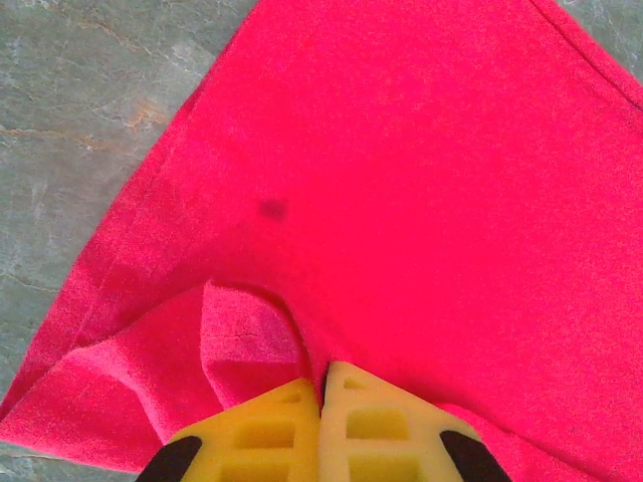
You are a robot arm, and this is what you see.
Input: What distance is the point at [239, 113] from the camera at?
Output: 15.7 centimeters
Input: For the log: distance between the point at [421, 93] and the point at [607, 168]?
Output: 10.9 centimeters
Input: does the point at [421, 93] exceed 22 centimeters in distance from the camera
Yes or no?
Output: no
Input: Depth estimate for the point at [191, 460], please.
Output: 6.1 centimeters
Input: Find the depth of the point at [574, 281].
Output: 20.3 centimeters
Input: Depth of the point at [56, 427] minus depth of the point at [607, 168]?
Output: -5.6 centimeters
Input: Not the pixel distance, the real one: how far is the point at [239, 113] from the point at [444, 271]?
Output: 11.5 centimeters
